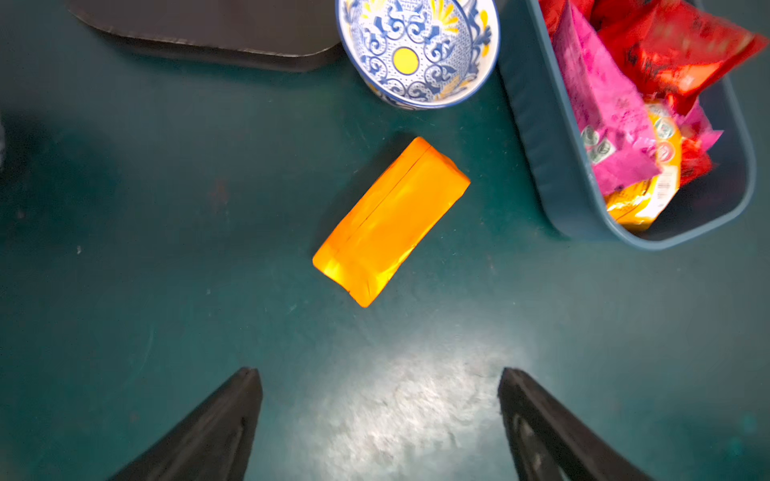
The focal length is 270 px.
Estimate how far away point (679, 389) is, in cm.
26.7
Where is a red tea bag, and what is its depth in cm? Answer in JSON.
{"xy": [675, 47], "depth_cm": 19.3}
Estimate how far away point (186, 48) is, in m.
0.191
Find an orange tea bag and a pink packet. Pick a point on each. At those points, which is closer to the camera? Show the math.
Orange tea bag: at (413, 194), depth ~ 20.4 cm
Pink packet: at (608, 104), depth ~ 17.3 cm
Comparison: 17.3 < 20.4
Closer to the camera: pink packet
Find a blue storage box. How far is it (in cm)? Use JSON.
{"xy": [570, 213], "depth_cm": 21.5}
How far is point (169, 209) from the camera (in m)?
0.194
